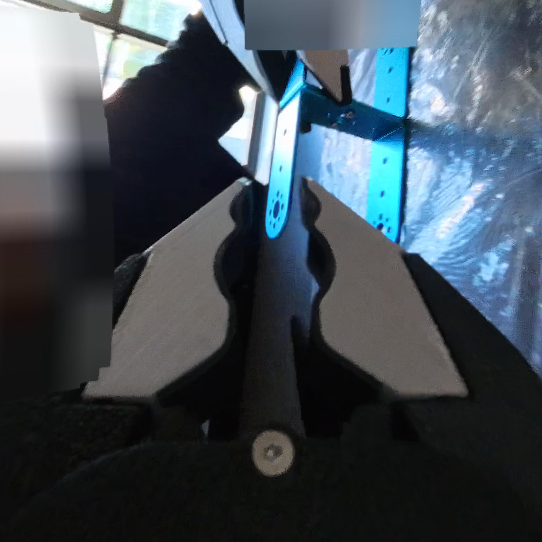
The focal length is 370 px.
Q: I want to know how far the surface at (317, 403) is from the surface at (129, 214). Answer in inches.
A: Around 11.5 inches, point to point.
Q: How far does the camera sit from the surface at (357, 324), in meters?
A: 0.077 meters.
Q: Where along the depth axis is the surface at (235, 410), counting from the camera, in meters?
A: 0.346 meters or so.
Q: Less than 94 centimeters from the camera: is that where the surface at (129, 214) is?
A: yes
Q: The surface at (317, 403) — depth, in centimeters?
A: Depth: 21.3 centimeters.
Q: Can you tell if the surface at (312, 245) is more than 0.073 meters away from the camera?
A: yes
